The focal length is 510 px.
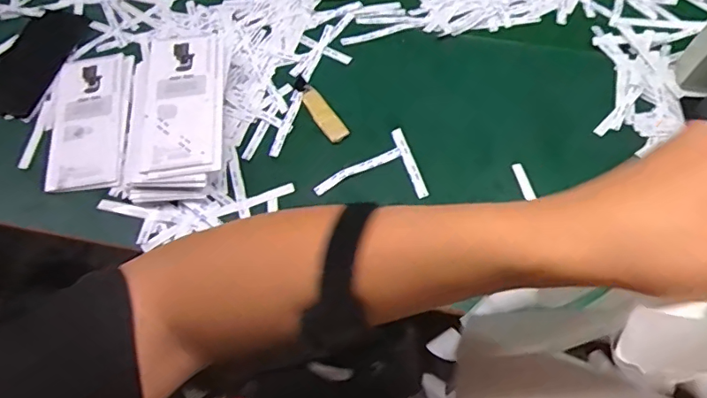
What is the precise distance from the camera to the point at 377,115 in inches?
22.91

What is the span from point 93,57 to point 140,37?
0.061 metres

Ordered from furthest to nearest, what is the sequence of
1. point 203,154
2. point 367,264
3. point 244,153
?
point 244,153 → point 203,154 → point 367,264

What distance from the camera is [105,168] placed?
1.832 ft

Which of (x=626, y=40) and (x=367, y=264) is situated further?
(x=626, y=40)

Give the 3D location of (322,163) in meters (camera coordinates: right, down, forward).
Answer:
(-0.035, -0.040, 0.568)

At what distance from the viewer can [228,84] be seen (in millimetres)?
597

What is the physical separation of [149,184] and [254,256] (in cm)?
29.7

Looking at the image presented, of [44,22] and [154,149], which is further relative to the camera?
[44,22]

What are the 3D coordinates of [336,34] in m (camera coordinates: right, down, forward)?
(-0.022, -0.211, 0.655)

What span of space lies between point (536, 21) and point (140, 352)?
0.624 m

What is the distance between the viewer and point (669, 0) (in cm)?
68.0

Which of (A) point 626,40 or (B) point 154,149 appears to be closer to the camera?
(B) point 154,149

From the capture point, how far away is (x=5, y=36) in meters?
0.638

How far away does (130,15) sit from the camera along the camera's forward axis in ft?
2.188

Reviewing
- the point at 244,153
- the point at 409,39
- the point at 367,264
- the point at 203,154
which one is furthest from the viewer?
the point at 409,39

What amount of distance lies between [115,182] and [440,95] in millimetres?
375

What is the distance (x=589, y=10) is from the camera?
0.679 m

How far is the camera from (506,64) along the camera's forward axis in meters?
0.611

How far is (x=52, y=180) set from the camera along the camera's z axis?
0.545 m

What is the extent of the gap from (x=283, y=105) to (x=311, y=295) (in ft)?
1.213

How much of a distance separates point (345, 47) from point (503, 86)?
20.1cm

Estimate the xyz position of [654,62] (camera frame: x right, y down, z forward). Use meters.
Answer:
(0.364, -0.165, 0.615)
